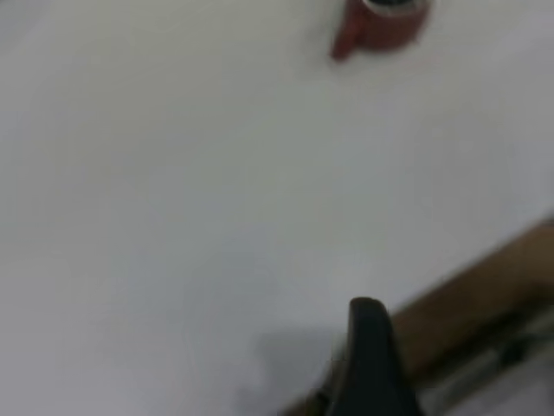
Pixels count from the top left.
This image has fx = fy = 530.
**Tell me the distance from the viewpoint to the red cup located at 382,24. [metres] Tell me briefly.**
Approximately 0.530 meters.

**Depth to the point at 148,348, please. [metres] Tell me briefly.**
Somewhere near 0.567 meters.

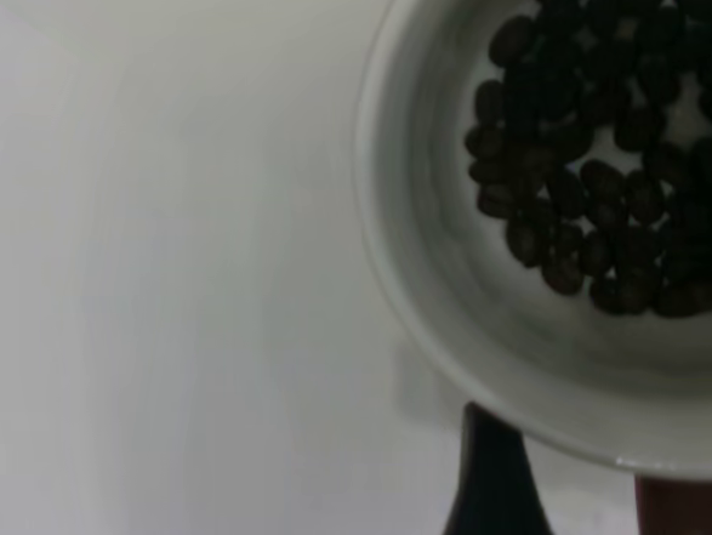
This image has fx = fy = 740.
**Tell me the distance from the viewpoint to the point at 132,28. [metres] Tell me briefly.**
Approximately 0.227 meters.

**Depth to the point at 386,474, please. [metres] Tell me briefly.**
Somewhere near 0.229 meters.

